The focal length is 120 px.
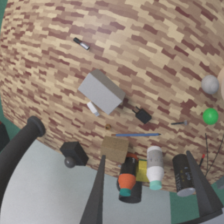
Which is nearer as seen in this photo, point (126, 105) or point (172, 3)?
point (172, 3)

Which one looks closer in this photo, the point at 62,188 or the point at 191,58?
the point at 191,58

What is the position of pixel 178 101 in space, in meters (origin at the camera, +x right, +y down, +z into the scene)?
(0.156, -0.025, 0.258)

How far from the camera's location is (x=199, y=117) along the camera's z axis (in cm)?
26.1

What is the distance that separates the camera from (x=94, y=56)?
25.5 centimetres

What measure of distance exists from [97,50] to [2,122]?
8.607ft

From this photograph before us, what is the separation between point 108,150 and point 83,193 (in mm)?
455

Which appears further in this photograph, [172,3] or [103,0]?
[103,0]

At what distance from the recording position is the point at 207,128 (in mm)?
268

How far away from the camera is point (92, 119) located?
13.41 inches

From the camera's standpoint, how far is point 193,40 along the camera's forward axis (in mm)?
184

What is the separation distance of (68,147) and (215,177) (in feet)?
2.145

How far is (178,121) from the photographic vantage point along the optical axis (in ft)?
0.927

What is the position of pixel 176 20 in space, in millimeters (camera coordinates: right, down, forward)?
(122, -189, 174)

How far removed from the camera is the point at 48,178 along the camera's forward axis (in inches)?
22.28

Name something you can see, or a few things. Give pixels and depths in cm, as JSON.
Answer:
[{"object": "bottle", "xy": [155, 167], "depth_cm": 27.2}, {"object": "bolt", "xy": [180, 123], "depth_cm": 27.4}, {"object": "block", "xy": [102, 91], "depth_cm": 23.9}, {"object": "USB stick", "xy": [93, 108], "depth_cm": 31.2}, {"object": "pen", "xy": [135, 135], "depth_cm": 32.6}, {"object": "plug", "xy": [142, 115], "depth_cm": 28.2}]

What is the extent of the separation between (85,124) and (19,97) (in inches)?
11.74

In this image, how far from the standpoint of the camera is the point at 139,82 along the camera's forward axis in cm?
26.1
